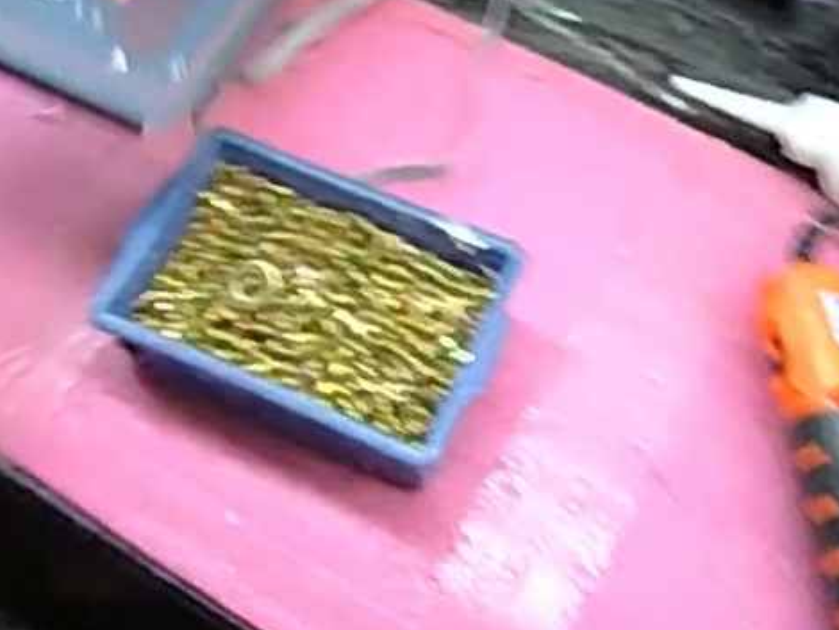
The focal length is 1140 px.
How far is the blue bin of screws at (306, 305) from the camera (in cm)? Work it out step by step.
Edge pixels: (136, 217), (488, 382)
Actual span: about 15.6 cm
Span in the image = sqrt((488 - 136)^2 + (382 - 217)^2) = 389 px
Distance from the camera = focal length * actual span / span in the image = 1140 * 15.6 / 389 = 45.7 cm
